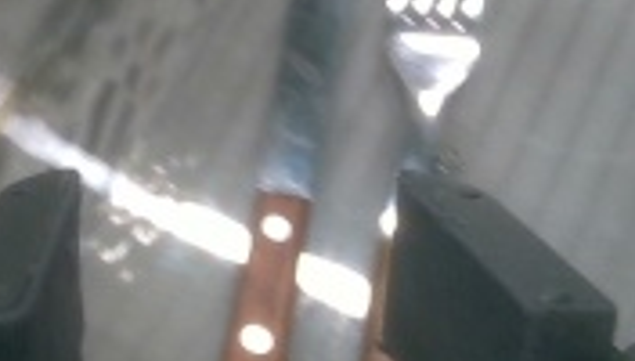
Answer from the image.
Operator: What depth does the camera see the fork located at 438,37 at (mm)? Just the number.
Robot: 222
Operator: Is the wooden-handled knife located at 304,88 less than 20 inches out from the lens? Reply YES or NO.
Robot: YES.
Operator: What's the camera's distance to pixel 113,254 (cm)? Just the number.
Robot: 19.9
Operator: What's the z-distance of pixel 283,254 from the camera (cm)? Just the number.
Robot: 19.8
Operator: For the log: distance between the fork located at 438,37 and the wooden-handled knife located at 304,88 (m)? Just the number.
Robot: 0.039
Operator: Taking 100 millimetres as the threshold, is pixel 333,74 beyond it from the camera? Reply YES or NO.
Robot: YES.
